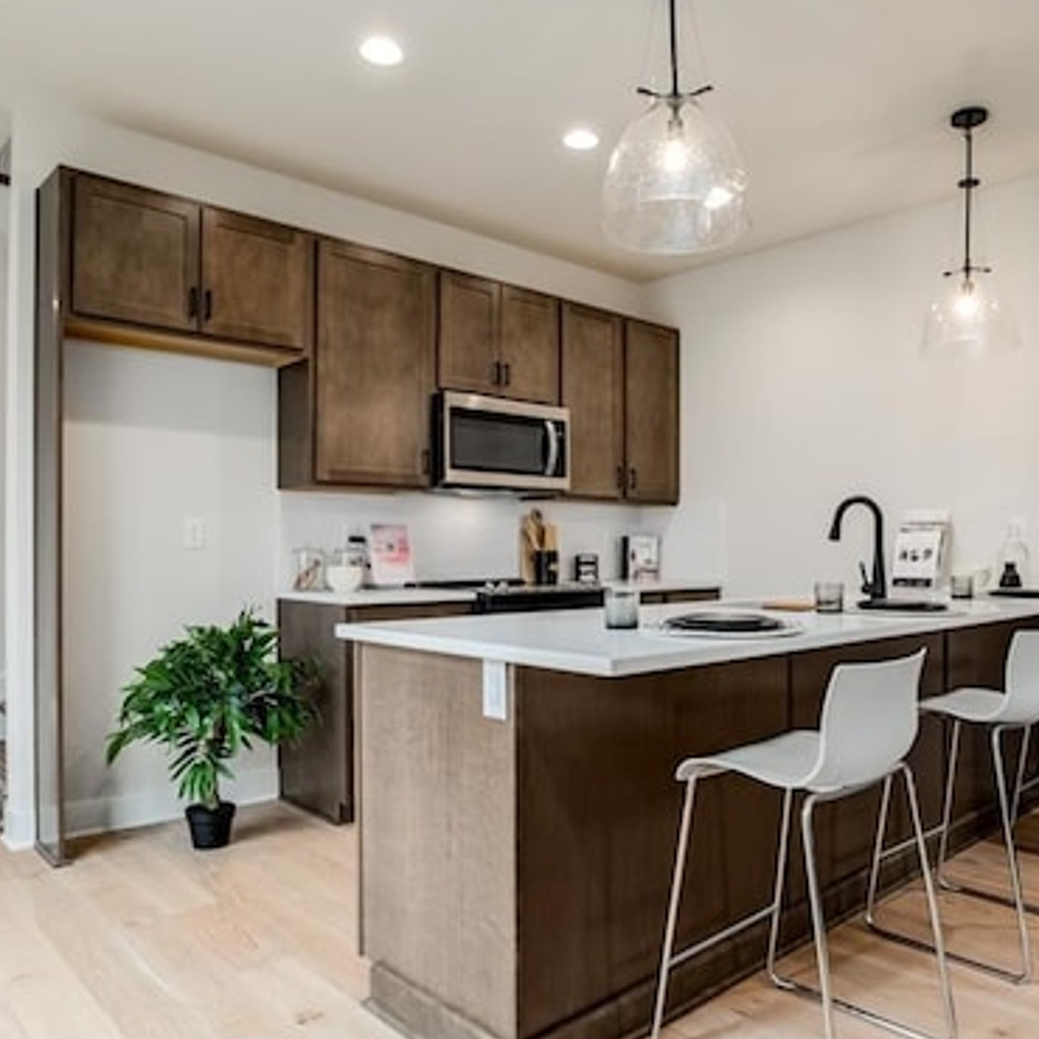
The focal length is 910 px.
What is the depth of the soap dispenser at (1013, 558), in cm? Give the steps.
Endpoints: (1013, 518), (1013, 590)
Real size ≈ 31.0 cm
Size in pixels = 590 − 518 = 72 px
Depth = focal length × real size / size in pixels = 910 × 31.0 / 72 = 391.8 cm
